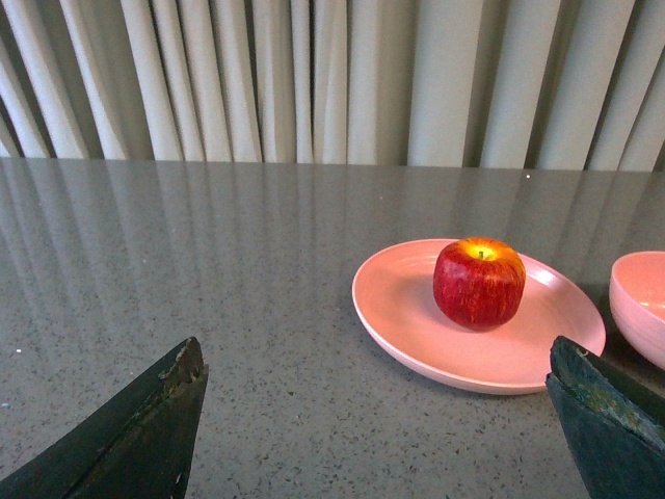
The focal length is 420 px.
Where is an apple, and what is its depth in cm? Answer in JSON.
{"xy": [478, 283], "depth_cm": 30.1}
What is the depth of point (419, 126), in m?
0.714
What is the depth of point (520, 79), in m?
0.652
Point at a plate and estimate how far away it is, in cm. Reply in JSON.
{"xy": [417, 321], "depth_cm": 34.9}
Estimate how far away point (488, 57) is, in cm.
66.7
